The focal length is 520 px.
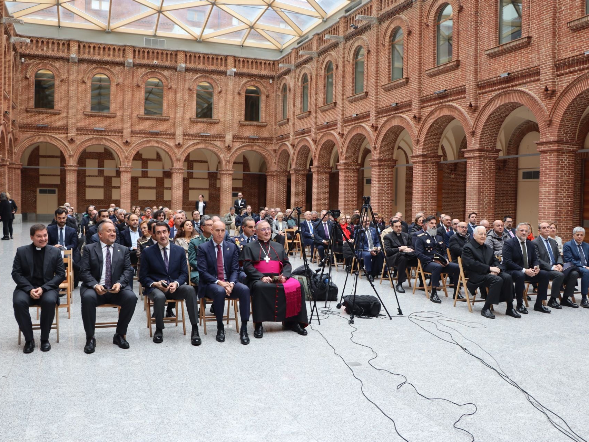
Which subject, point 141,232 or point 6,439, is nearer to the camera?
point 6,439

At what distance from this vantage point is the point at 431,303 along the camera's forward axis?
28.9 ft

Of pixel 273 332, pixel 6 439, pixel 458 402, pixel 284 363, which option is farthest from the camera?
pixel 273 332

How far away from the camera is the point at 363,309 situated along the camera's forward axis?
773 centimetres

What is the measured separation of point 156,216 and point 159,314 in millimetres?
3863

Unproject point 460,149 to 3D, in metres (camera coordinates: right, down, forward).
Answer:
(6.98, -2.99, 21.88)

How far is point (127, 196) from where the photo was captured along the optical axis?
2700 centimetres

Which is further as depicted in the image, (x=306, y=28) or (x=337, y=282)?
(x=306, y=28)

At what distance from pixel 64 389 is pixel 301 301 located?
120 inches

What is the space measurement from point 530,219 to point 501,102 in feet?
21.6

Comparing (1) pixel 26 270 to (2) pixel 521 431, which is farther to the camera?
(1) pixel 26 270

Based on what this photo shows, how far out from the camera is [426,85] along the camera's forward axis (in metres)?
16.8

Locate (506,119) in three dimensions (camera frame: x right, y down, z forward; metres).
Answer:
(7.23, -3.45, 17.83)

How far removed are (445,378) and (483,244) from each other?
12.5 ft

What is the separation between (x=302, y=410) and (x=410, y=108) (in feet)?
49.0

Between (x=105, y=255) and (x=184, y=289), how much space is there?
1018 millimetres

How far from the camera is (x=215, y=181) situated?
3269cm

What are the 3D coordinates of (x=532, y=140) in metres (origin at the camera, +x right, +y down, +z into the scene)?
(8.55, -2.88, 18.71)

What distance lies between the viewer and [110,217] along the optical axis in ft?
43.7

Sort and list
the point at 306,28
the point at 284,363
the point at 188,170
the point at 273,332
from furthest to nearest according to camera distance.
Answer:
the point at 188,170 > the point at 306,28 > the point at 273,332 > the point at 284,363

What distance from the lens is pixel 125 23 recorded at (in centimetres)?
2656

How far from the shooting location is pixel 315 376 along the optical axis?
5.04 metres

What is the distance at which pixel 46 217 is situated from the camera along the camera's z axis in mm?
30073
